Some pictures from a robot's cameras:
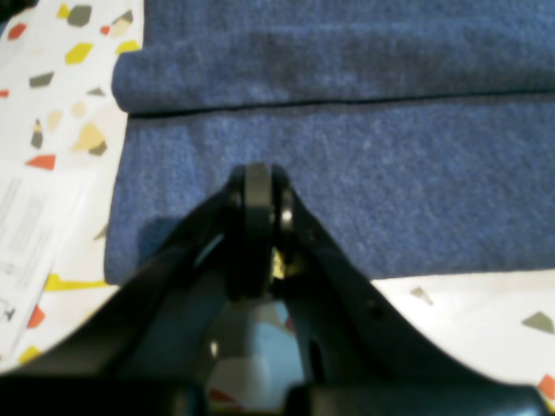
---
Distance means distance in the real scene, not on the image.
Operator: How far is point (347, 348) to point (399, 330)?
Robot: approx. 0.4 inches
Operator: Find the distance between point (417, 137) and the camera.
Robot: approx. 6.4 inches
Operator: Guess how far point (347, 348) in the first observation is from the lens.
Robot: approx. 2.5 inches
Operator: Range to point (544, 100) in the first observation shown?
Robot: approx. 6.5 inches
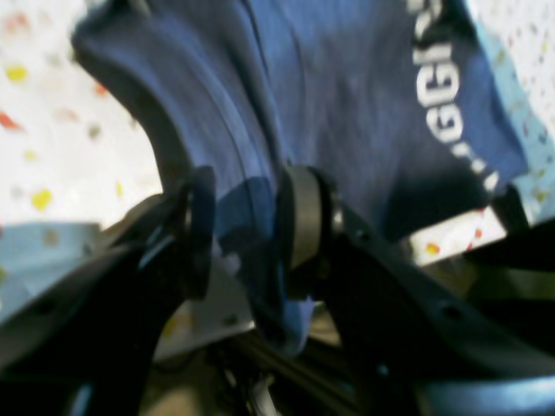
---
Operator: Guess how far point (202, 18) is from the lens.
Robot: approx. 7.3 inches
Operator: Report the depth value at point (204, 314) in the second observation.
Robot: approx. 6.1 inches
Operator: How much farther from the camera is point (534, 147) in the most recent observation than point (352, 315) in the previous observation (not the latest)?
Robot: 8.4 inches
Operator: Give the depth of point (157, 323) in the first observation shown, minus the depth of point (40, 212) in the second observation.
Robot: -3.1 inches
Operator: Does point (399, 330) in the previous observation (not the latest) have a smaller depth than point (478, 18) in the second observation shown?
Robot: yes
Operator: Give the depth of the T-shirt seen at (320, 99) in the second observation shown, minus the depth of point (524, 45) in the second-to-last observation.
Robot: 2.3 inches
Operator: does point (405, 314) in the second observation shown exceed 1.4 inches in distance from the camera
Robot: yes
